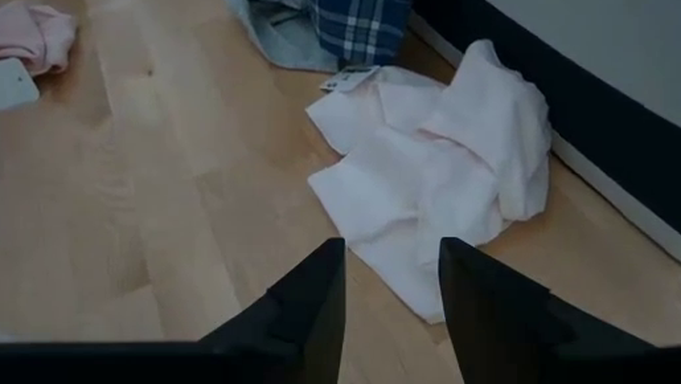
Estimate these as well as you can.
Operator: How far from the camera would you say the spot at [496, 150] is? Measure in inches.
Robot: 9.1 inches, roughly.
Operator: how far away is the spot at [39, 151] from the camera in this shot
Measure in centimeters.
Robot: Estimated at 32.5 centimeters.
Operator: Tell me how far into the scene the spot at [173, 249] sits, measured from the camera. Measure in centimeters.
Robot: The camera is 27.1 centimeters from the spot at [173, 249].
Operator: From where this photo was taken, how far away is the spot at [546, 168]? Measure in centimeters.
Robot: 24.4 centimeters.
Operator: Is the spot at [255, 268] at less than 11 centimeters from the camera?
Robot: No.
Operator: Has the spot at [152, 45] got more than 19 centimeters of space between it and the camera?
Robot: Yes.
